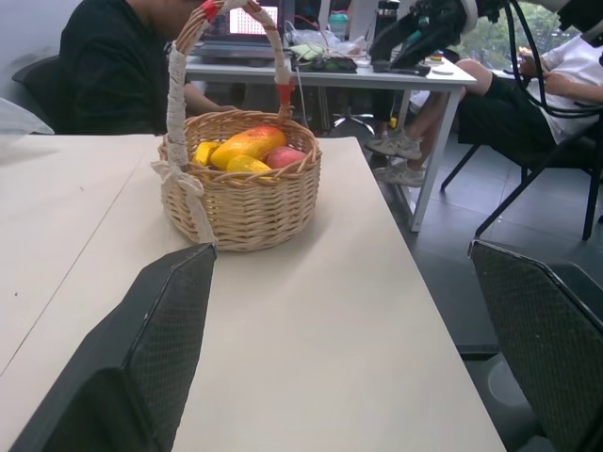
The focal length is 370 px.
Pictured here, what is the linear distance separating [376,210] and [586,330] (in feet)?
1.449

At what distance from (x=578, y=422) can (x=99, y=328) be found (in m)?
0.085

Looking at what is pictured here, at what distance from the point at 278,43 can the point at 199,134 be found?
0.566ft

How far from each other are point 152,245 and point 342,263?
21.1 centimetres

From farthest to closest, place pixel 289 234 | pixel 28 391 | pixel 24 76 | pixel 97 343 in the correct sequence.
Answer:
1. pixel 24 76
2. pixel 289 234
3. pixel 28 391
4. pixel 97 343

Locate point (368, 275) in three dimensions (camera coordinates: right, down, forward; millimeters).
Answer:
(71, 51, 392)

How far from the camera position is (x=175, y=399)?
0.070 m

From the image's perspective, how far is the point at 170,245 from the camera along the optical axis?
41.1cm

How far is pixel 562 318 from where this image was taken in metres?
0.068

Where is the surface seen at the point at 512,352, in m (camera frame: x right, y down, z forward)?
(0.047, 0.028, 0.082)

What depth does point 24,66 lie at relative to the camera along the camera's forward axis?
0.841m

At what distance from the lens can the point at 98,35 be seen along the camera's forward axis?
2.847 ft

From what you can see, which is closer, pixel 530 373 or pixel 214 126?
pixel 530 373

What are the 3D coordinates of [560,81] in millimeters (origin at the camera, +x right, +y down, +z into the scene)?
(827, -468, 1172)

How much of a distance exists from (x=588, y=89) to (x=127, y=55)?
1.335 meters

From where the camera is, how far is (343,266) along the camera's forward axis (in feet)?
1.302

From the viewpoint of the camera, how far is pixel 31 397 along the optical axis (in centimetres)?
27.3

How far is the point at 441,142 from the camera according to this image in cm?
127.0

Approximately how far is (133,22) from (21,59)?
265 millimetres

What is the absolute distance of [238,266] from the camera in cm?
38.3

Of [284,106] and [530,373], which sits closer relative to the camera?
[530,373]

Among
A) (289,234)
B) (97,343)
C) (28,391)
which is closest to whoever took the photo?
(97,343)

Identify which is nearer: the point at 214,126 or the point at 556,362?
the point at 556,362
